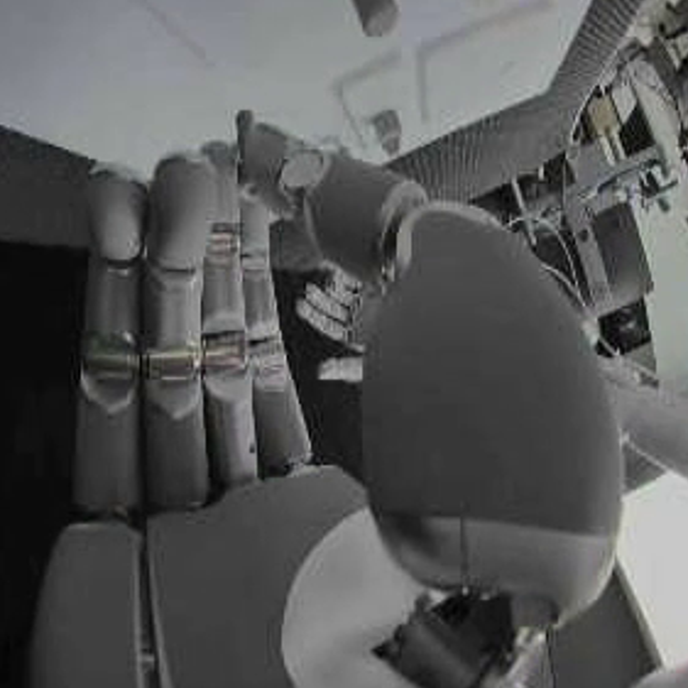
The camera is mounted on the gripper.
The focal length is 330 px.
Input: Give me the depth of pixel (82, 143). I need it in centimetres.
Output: 14.4 cm
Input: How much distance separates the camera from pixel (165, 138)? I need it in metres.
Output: 0.180 m
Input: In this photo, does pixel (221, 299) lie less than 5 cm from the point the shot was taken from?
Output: nope
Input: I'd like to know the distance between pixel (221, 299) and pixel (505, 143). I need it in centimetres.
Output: 49.3 cm
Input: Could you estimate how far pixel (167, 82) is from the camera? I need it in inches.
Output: 5.5 in
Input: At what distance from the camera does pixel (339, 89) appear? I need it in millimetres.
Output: 207 mm
